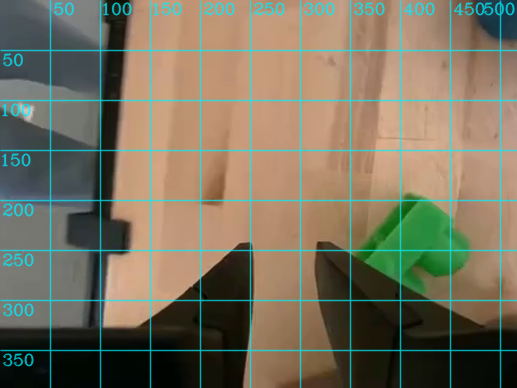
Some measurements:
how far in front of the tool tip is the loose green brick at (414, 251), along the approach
Approximately 5.8 centimeters.

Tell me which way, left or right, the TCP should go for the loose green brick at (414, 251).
Pretty sure it's right.

